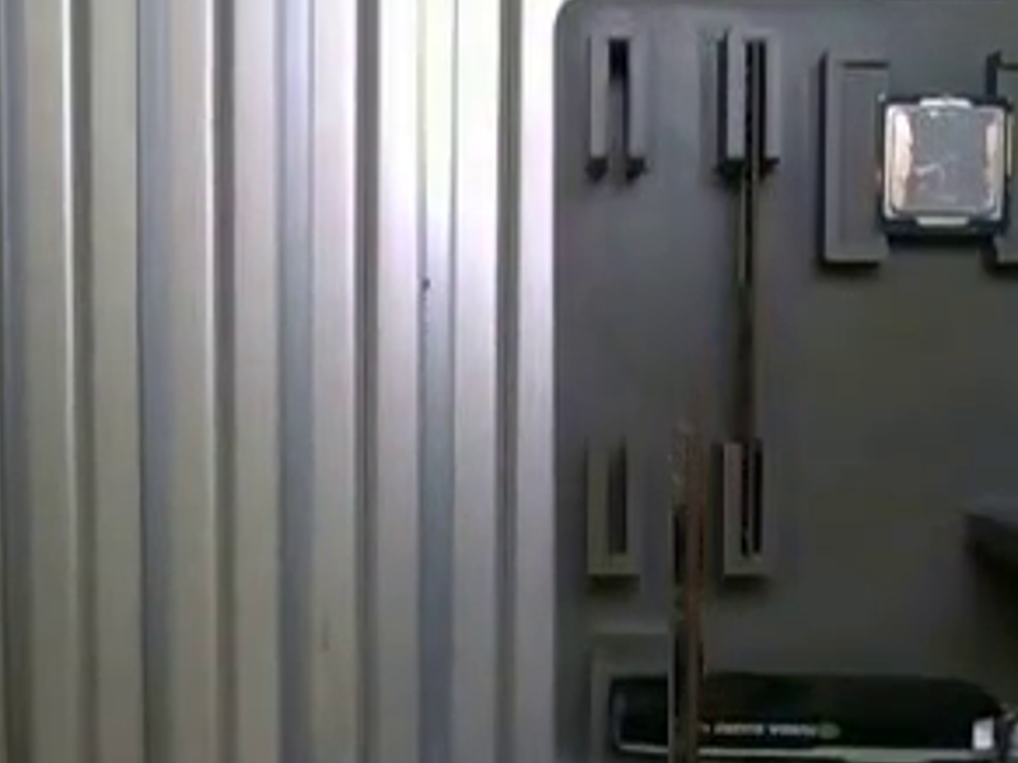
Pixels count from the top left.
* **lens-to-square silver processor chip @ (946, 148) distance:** 14.6 in.
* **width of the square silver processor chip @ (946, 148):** 1.4 in.
